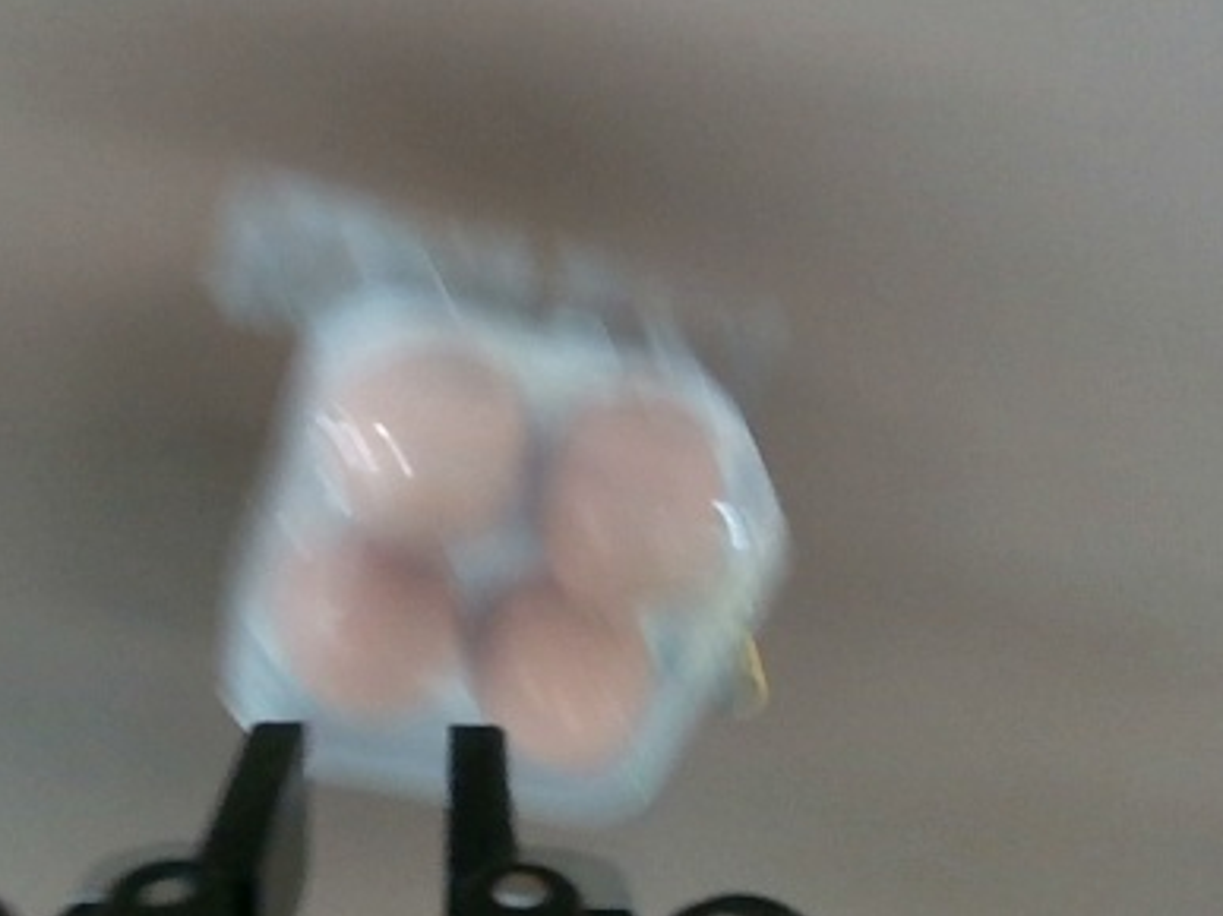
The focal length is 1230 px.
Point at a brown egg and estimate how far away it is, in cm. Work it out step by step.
Position in the image: (564, 671)
Edge pixels: (483, 651), (643, 710)
Apparent size = sqrt((643 - 483)**2 + (710 - 651)**2) = 171 px
Physical size ~ 3.8 cm
Depth = focal length * physical size / apparent size = 1230 * 3.8 / 171 = 27.3 cm
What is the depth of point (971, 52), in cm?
28.0
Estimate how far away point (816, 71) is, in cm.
27.7
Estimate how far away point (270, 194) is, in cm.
27.5
